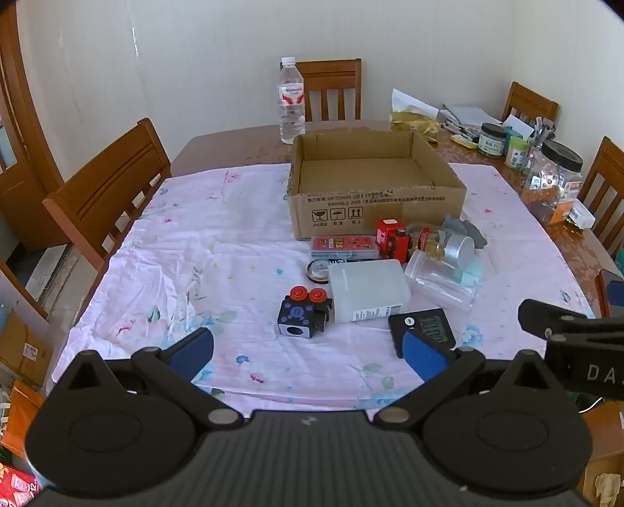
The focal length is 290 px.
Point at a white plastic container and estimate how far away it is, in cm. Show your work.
Pixel: (369, 289)
Endpoints: (332, 294), (408, 284)
Apparent size = √((408 − 332)² + (294 − 284)²) = 77 px
Actual size ≈ 8.2 cm
Distance = focal length × actual size / apparent size = 290 × 8.2 / 77 = 30.9 cm
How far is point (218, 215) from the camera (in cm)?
47.1
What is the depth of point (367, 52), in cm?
113.1
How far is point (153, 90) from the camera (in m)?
1.186
